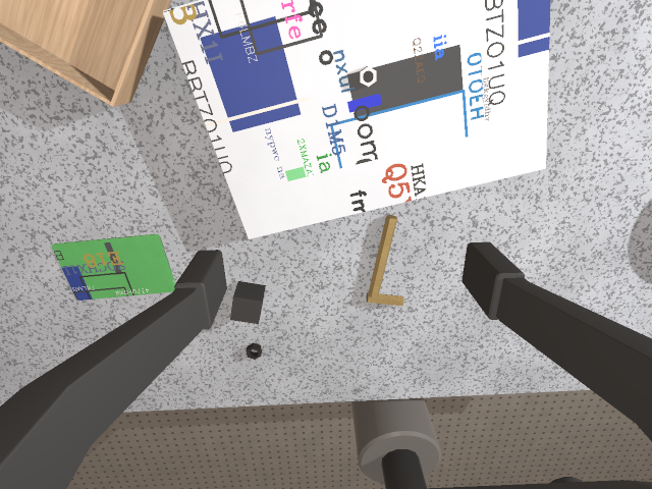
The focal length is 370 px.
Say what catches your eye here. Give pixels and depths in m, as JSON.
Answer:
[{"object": "card", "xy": [115, 267], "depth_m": 0.304}, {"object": "block", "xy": [248, 303], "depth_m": 0.297}, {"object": "hex key", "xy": [381, 266], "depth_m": 0.304}, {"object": "book", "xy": [348, 131], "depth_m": 0.239}, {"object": "nut", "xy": [373, 76], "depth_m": 0.221}]

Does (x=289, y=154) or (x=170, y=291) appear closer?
(x=289, y=154)

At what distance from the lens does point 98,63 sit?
23.5 cm

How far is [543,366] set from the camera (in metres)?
0.372

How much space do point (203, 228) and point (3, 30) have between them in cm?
16.4

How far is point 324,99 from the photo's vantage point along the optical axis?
0.230 metres

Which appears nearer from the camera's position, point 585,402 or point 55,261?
point 55,261

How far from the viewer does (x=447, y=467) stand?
4.879 feet

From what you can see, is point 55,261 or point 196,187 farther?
point 55,261

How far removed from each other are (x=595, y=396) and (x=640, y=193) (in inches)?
54.74

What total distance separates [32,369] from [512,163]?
0.449 meters

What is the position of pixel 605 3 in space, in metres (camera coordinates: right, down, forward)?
(0.174, -0.150, 0.233)

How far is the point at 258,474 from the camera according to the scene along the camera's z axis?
1467 millimetres

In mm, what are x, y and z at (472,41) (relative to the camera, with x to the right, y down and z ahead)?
(85, -119, 218)

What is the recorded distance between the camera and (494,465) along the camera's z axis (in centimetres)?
149.1

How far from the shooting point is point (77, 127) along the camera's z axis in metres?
0.255

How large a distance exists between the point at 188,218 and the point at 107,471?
5.304 feet

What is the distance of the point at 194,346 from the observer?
345 mm
